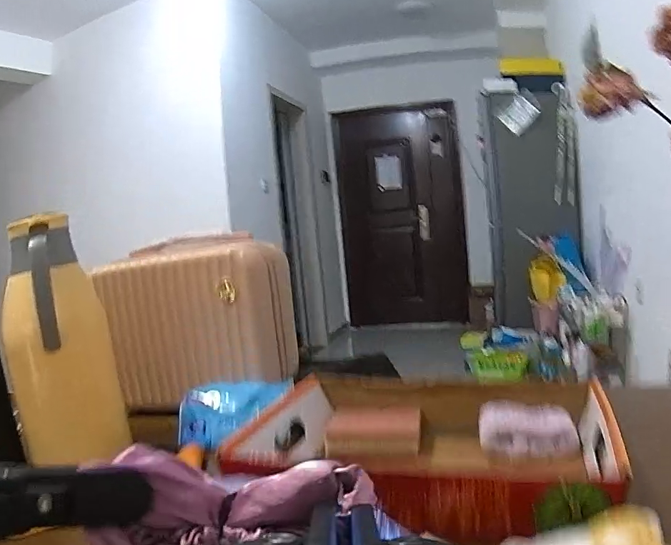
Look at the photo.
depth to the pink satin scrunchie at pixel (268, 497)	15.2 cm
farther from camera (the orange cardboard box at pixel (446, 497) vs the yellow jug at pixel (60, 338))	The yellow jug
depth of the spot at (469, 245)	482.5 cm
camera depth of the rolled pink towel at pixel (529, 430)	49.3 cm
